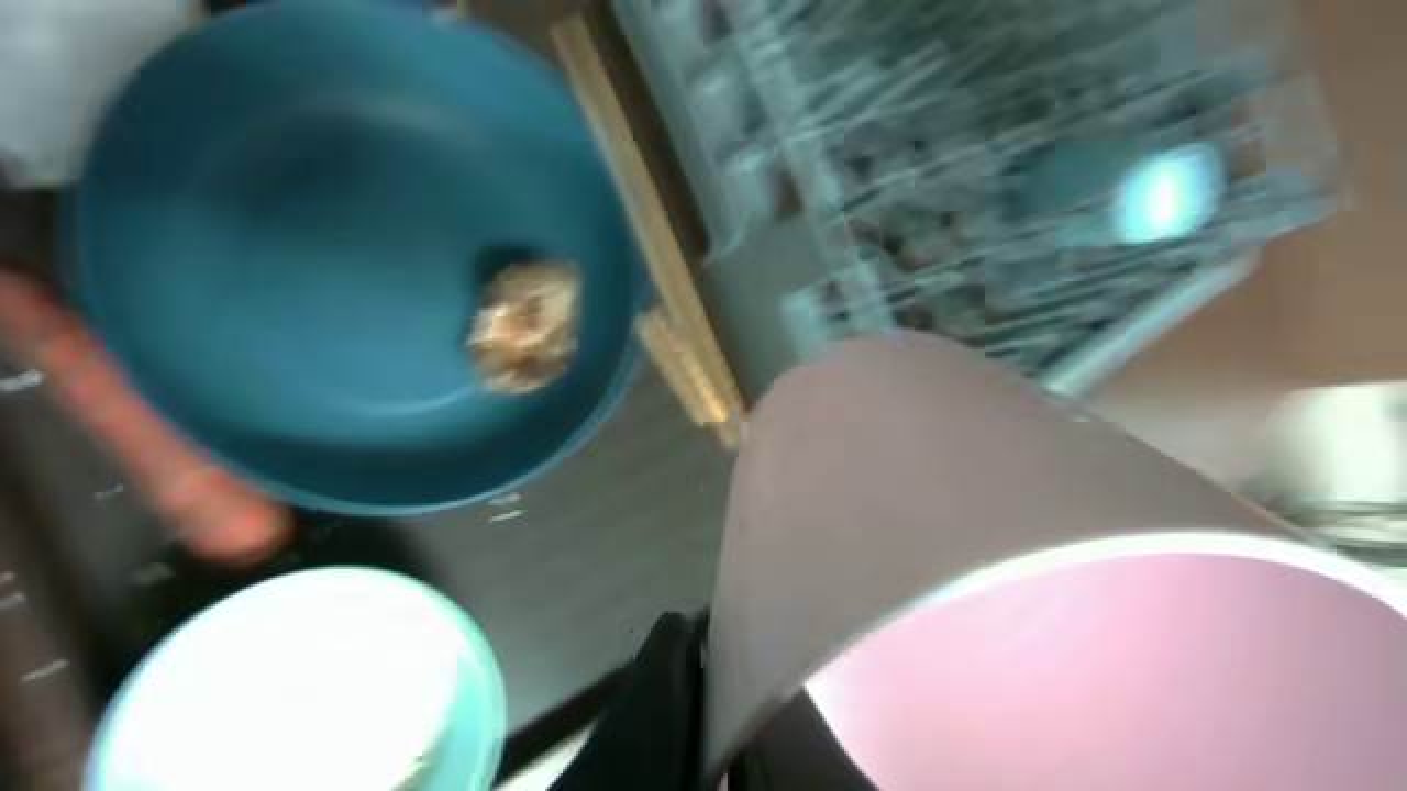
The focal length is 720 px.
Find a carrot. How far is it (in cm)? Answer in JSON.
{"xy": [133, 418], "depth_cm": 24.6}
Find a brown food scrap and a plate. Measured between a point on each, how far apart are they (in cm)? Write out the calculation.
Brown food scrap: pixel (524, 321), depth ≈ 31.7 cm
Plate: pixel (311, 220), depth ≈ 29.7 cm
Gap across the image ≈ 9.4 cm
Depth gap = 31.7 - 29.7 = 2.0 cm
Straight-line distance = √(gap across the image² + depth gap²) = √(9.4² + 2.0²) = 9.6 cm
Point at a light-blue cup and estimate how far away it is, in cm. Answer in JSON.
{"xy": [1166, 194], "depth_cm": 42.3}
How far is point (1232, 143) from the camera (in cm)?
57.2
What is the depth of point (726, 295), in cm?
37.8
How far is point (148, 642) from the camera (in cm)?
25.6
